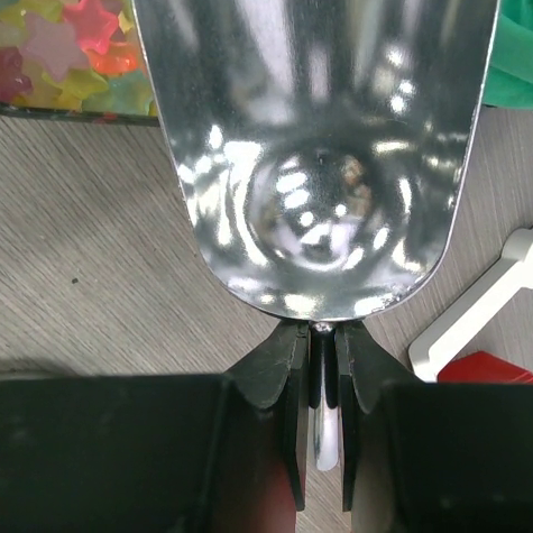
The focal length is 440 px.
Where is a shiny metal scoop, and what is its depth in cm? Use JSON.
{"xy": [316, 112], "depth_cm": 8.2}
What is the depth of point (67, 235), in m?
0.19
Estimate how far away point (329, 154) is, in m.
0.09
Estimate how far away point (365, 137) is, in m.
0.09
